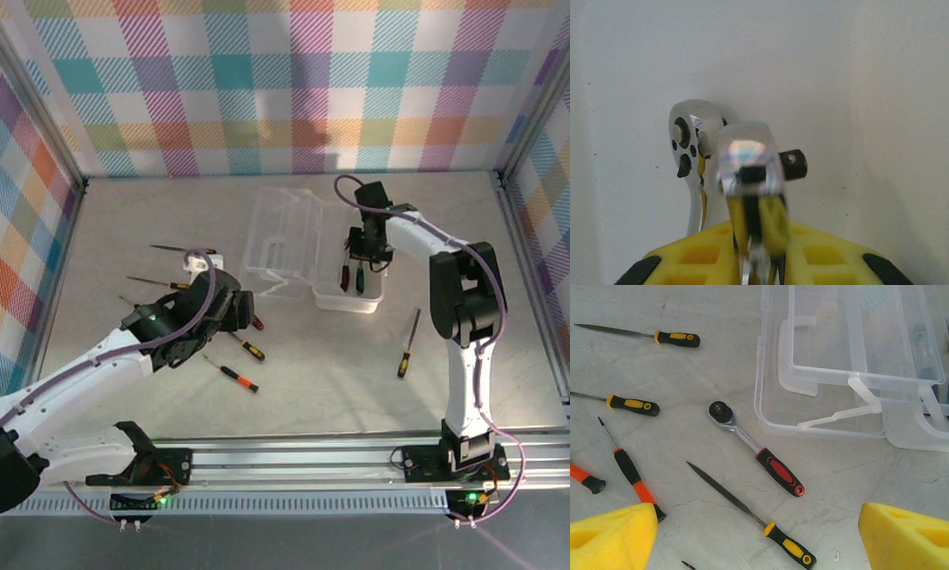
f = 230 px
* **fingertip-to-chrome ratchet at column 748, row 172 distance:** 4 centimeters
